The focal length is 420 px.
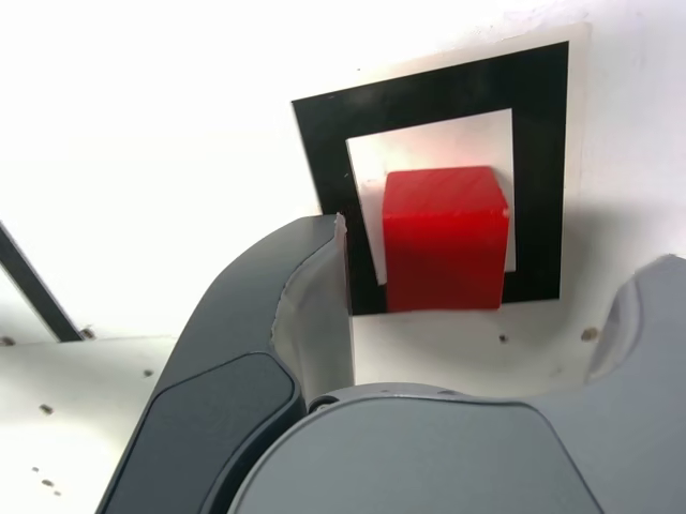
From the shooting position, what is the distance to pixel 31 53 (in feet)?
0.546

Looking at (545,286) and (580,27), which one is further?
(545,286)

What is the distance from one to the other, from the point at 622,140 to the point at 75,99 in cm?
21.5

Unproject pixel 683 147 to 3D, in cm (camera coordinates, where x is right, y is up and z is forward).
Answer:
(12.2, 3.9, 14.7)

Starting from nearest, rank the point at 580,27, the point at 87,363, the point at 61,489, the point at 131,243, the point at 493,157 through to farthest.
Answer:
the point at 580,27, the point at 493,157, the point at 131,243, the point at 87,363, the point at 61,489

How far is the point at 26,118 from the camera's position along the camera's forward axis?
7.16 inches

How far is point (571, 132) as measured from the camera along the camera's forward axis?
0.150 metres

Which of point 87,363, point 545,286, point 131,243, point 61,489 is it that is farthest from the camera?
point 61,489

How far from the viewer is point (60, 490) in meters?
0.372

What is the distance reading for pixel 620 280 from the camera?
178 mm

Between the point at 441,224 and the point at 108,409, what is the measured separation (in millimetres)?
276

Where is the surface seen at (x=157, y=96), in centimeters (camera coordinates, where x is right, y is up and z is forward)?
(-7.4, 6.5, 16.8)

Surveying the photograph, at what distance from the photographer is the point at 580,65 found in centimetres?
13.9

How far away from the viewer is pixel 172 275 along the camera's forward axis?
0.216 metres

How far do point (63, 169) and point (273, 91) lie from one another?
11.1 centimetres

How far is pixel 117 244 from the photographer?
0.211 metres

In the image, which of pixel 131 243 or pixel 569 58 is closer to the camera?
pixel 569 58

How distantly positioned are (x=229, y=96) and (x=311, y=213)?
57 millimetres

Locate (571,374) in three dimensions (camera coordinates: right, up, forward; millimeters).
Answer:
(117, -59, 209)

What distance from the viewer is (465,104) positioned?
15.1 centimetres

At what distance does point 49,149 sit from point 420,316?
189mm

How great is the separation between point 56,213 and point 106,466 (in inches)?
9.24

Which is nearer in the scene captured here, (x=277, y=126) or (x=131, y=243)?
(x=277, y=126)
